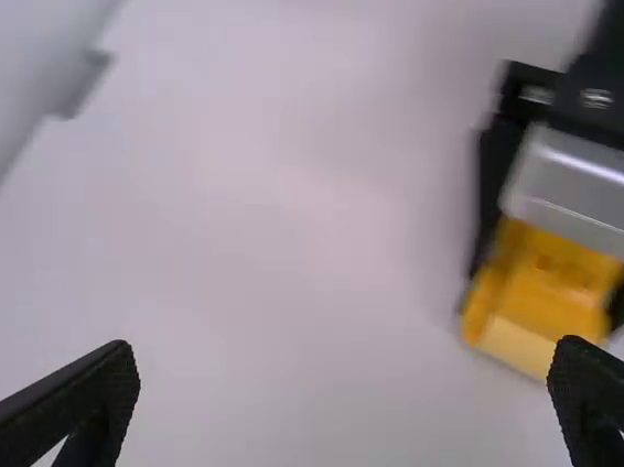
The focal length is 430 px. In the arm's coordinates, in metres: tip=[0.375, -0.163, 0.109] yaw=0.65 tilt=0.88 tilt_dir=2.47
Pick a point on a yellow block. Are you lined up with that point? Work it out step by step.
Yellow block: at (542, 290)
Spot straight below the gripper: (425, 374)
Gap right in the image ≈ 0.058 m
Gap up in the image ≈ 0.033 m
Image right, in the arm's axes = (cos(yaw), sin(yaw)) = (cos(0.65), sin(0.65)) = (0.796, 0.605)
Image up, in the arm's axes = (-sin(yaw), cos(yaw)) = (-0.605, 0.796)
Move = gap right * image right + gap up * image up = 0.058 * (0.796, 0.605) + 0.033 * (-0.605, 0.796) = (0.026, 0.061) m
New position = tip + move = (0.375, -0.163) + (0.026, 0.061) = (0.401, -0.102) m
Distance to move = sqrt(0.026^2 + 0.061^2) = 0.066 m
Lined up (within 0.02 m)? 0.066 >= 0.02, so no
